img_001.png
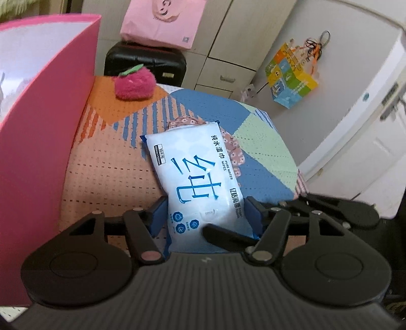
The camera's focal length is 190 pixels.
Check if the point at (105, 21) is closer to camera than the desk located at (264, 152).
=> no
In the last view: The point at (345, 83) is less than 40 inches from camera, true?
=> yes
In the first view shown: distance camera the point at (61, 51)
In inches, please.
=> 3.4
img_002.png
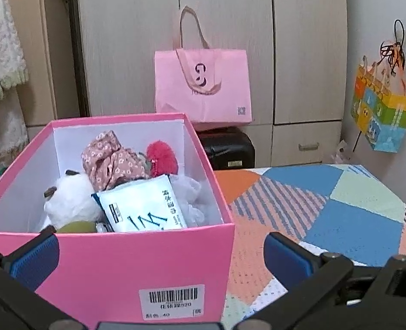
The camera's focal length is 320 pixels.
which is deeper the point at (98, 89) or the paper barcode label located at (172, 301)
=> point at (98, 89)
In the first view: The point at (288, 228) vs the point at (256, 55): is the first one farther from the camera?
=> no
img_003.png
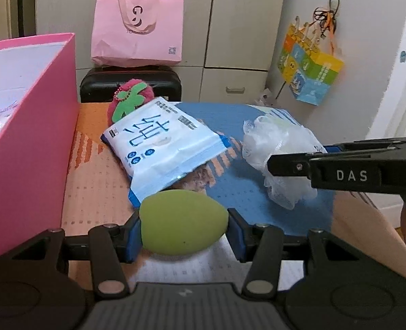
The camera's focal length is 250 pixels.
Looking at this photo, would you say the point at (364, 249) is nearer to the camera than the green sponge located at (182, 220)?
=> no
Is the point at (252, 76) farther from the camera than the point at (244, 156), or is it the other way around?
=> point at (252, 76)
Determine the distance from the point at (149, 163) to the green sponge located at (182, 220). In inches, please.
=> 2.6
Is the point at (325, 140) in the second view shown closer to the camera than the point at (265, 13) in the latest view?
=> no
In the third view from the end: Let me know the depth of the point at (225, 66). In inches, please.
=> 39.6
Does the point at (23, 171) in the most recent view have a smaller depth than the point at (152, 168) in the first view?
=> yes
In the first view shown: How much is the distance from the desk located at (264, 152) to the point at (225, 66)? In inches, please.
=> 34.9
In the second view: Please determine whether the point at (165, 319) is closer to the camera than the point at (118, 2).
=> yes
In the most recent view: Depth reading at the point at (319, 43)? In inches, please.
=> 28.5
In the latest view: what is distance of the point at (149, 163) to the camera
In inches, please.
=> 7.3
